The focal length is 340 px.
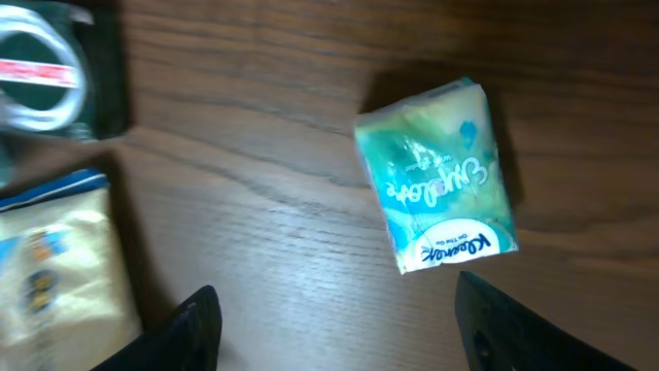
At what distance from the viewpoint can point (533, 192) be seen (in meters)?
0.16

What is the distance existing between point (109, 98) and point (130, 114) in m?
0.02

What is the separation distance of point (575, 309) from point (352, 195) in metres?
0.13

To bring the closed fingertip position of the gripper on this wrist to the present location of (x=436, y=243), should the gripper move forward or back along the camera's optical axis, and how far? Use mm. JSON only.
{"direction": "forward", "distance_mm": 48}

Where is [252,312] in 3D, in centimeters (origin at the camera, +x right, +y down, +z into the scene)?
(-4.7, 8.2, 21.4)

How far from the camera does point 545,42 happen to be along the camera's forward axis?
139 millimetres

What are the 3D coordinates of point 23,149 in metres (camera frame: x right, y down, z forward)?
(-0.184, -0.021, 0.201)

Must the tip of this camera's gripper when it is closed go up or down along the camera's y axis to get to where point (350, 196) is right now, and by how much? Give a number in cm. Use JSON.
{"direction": "up", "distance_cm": 2.8}

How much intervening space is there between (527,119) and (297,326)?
0.569 ft

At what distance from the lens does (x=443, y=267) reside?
0.593 feet

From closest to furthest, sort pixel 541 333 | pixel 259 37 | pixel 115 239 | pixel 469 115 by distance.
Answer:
pixel 541 333
pixel 469 115
pixel 259 37
pixel 115 239

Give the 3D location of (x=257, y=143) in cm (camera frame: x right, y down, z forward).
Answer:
(-3.6, -2.1, 17.5)

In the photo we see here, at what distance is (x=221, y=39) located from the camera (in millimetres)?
160

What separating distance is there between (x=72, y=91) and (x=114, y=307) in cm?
12.1

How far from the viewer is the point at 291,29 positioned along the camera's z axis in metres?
0.15

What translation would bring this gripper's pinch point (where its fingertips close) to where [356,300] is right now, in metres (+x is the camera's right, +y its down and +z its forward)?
(0.018, 0.034, 0.103)

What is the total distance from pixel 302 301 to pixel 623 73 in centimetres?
19.4

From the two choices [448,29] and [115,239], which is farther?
[115,239]

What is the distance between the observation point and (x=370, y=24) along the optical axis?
0.484 ft

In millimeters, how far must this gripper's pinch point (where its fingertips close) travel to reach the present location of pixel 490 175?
84

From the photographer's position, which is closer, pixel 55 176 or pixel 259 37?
pixel 259 37

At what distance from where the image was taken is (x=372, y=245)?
18.4 cm

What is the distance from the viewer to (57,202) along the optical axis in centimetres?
18.5

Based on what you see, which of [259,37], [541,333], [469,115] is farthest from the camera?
[259,37]

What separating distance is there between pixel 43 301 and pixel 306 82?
17.8 cm

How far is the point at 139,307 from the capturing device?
0.23 meters

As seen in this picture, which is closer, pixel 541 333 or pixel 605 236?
pixel 541 333
